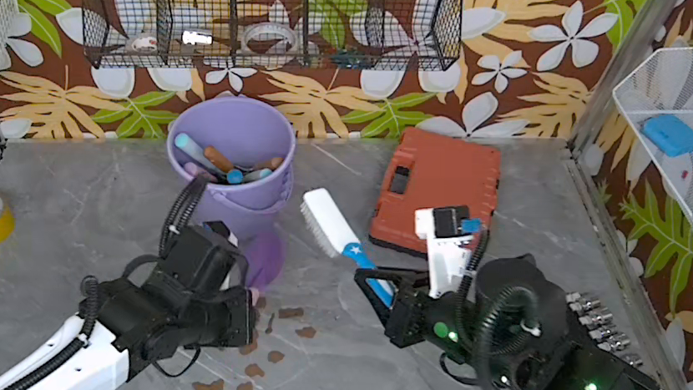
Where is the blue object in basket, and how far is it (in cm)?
(670, 134), 86.8 cm
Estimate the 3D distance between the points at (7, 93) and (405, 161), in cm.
76.6
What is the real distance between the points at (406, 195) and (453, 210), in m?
0.479
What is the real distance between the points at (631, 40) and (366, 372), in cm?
73.2
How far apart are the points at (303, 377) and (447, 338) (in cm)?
37.5
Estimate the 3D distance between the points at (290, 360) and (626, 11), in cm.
80.7
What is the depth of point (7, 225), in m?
1.071
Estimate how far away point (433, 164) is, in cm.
113.7
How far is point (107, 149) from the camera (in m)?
1.223
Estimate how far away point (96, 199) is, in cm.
114.6
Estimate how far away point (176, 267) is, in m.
0.601
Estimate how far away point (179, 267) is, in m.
0.600
